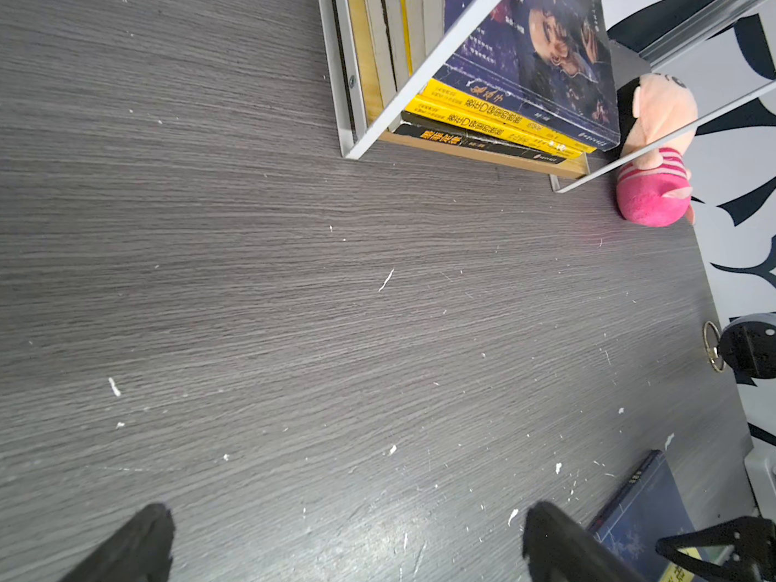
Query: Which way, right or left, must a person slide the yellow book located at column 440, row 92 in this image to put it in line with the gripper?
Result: left
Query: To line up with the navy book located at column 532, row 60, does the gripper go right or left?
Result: right
